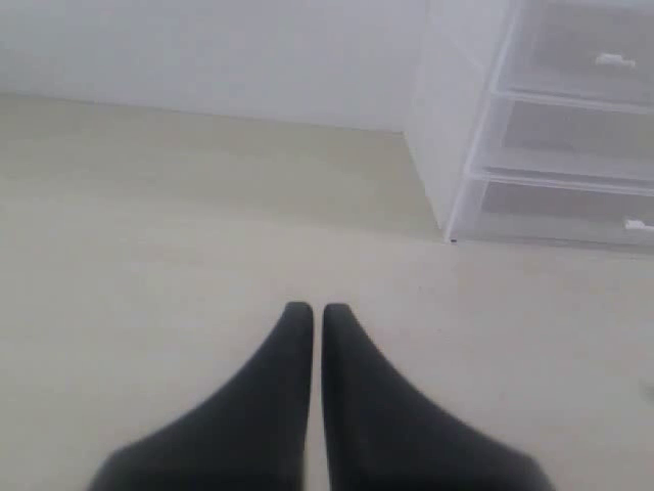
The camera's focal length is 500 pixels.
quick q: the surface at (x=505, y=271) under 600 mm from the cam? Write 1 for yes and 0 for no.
1
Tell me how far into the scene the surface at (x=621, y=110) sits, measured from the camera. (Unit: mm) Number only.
430
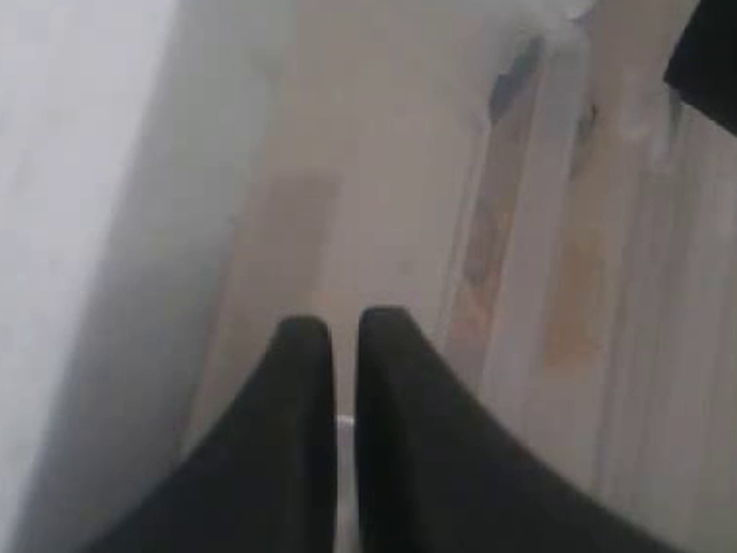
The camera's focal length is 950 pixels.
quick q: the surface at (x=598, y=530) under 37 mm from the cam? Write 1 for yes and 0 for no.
0
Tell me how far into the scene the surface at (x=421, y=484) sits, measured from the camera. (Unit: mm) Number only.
74
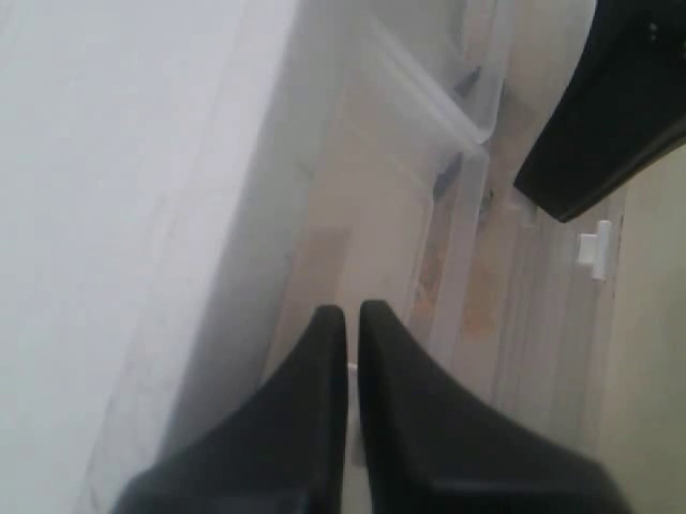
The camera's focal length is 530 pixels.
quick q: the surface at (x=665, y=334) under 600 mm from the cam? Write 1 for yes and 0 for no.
1
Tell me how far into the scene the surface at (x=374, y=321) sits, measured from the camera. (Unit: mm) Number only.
99
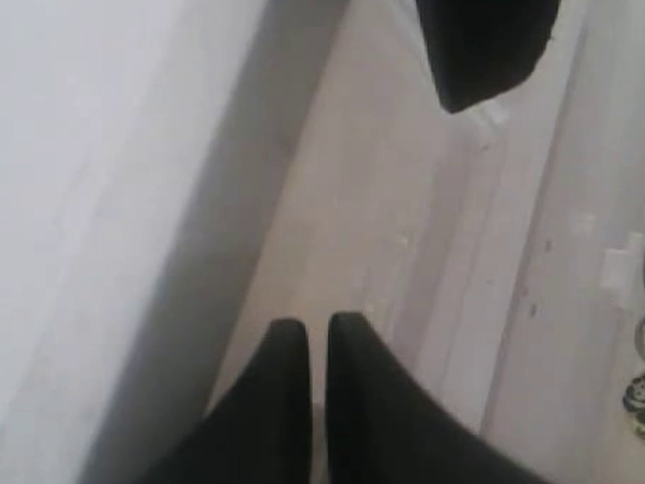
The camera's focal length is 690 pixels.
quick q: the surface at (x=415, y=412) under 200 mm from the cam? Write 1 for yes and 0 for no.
1
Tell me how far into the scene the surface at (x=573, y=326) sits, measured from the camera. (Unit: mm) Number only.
280
